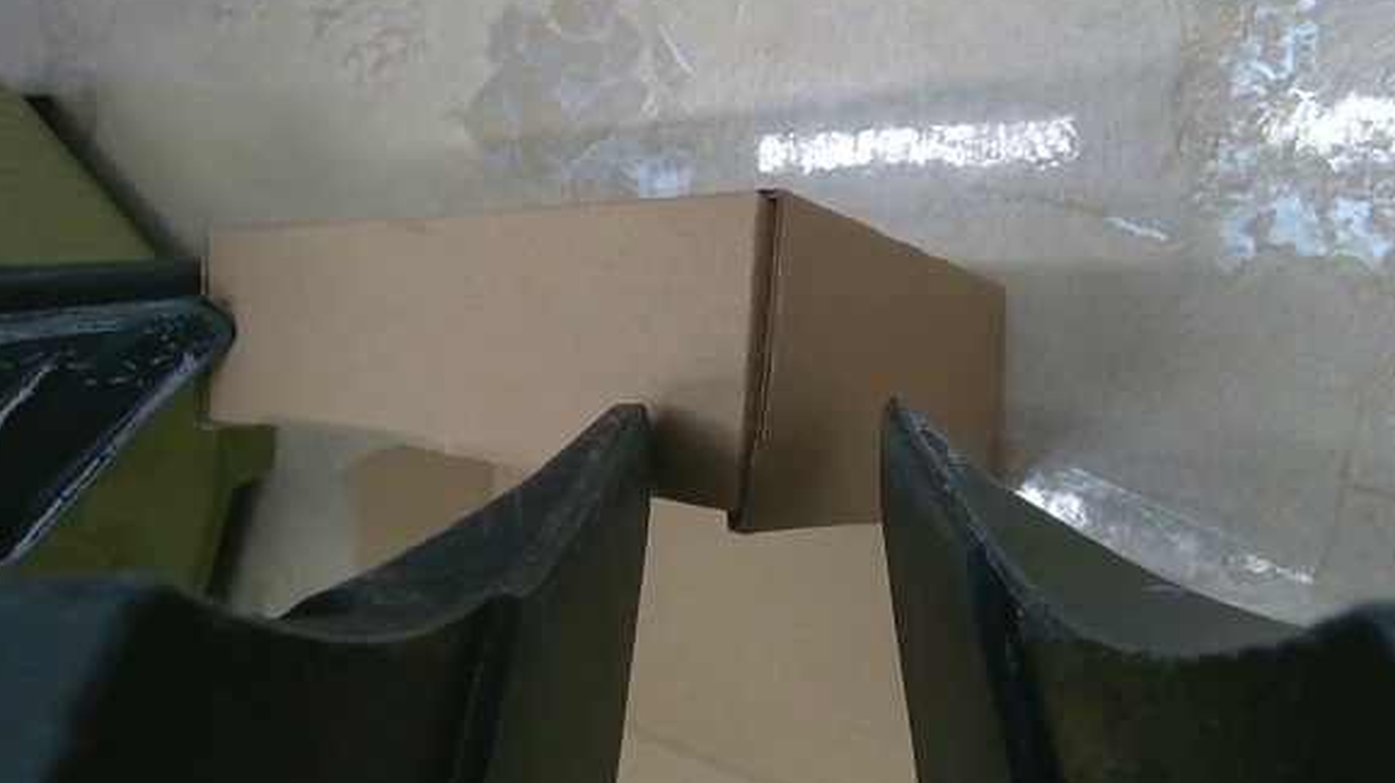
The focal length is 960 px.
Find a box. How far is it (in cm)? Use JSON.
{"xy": [762, 320], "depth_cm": 14.0}
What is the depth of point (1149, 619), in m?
0.067
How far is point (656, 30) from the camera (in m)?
0.269
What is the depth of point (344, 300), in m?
0.205
